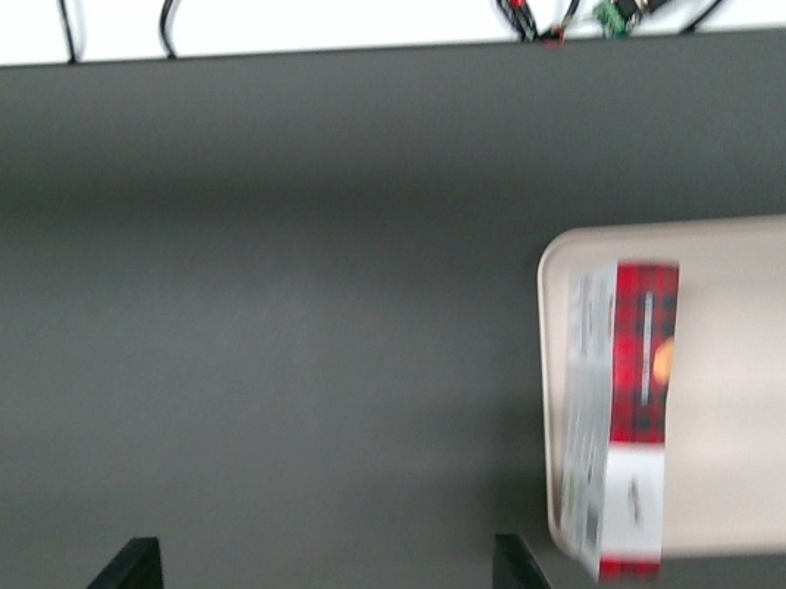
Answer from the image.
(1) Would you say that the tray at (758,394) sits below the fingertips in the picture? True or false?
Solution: false
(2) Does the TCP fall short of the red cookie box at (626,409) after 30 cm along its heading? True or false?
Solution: false
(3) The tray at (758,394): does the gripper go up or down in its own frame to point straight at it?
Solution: down
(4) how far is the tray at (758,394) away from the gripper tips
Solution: 444 mm
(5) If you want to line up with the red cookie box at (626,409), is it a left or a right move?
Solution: right
